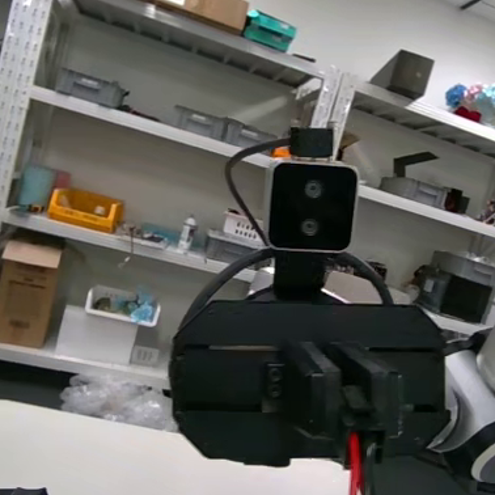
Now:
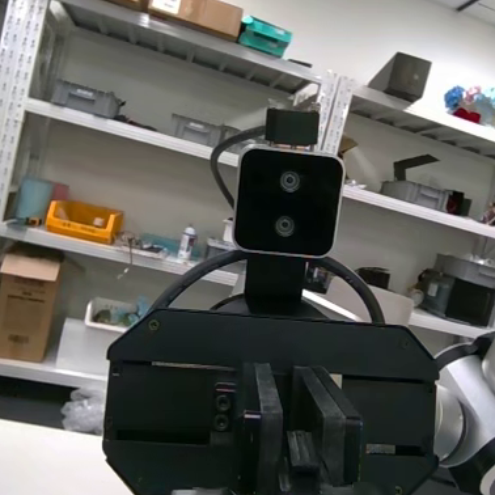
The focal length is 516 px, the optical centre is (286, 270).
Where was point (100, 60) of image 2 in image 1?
[104, 49]
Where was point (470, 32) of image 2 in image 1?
[473, 30]
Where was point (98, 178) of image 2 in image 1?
[100, 167]
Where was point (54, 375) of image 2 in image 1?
[53, 360]
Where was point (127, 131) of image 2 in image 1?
[131, 121]
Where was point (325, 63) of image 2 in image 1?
[328, 58]
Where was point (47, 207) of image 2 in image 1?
[50, 195]
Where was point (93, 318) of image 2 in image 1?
[93, 306]
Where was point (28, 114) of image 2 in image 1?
[32, 102]
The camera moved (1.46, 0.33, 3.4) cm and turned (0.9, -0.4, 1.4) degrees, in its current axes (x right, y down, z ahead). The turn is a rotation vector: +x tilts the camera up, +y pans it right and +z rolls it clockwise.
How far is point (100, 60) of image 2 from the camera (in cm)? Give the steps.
In image 1: (104, 49)
Lens distortion: small
Corrected for the turn = (104, 49) rotated by (-0.9, 0.4, -1.4) degrees = (104, 63)
Shift in x = 104 - 100 = 4 px, too small to triangulate
Depth by eye ≈ 278.5 cm
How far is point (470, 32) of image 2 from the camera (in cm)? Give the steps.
In image 1: (473, 30)
Lens distortion: small
Corrected for the turn = (473, 30) rotated by (-0.9, 0.4, -1.4) degrees = (470, 35)
Shift in y = 35 - 32 = 3 px, too small to triangulate
Depth by eye ≈ 301.8 cm
